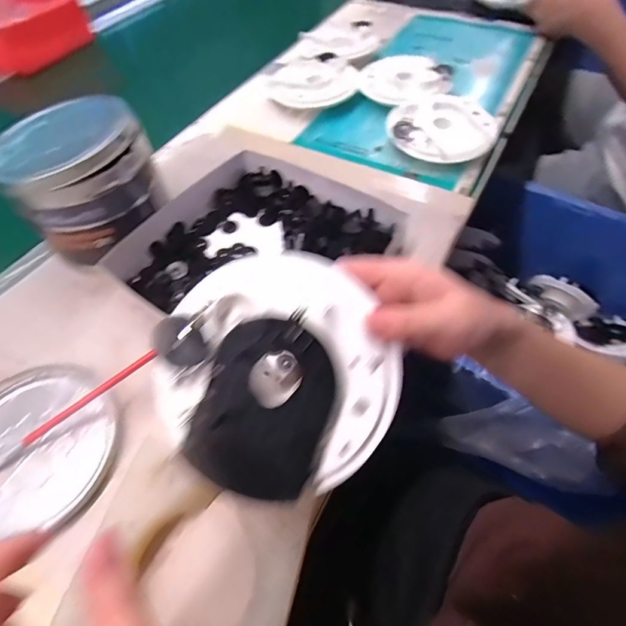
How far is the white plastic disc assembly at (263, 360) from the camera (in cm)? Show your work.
Edges: (152, 376), (403, 375)
Actual size ≈ 12.8 cm
Apparent size = √((403 - 152)² + (376 - 375)²) = 251 px
Focal length ≈ 380 px
Distance from the camera = focal length · actual size / apparent size = 380 · 12.8 / 251 = 19.4 cm
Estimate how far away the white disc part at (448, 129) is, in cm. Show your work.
Edges: (385, 123), (497, 135)
Actual size ≈ 13.5 cm
Apparent size = √((497 - 385)² + (135 - 123)²) = 113 px
Distance from the camera = focal length · actual size / apparent size = 380 · 13.5 / 113 = 45.4 cm
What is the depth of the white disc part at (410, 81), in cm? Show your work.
Edges: (359, 90), (449, 67)
Actual size ≈ 12.8 cm
Apparent size = √((449 - 359)² + (90 - 67)²) = 93 px
Distance from the camera = focal length · actual size / apparent size = 380 · 12.8 / 93 = 52.3 cm
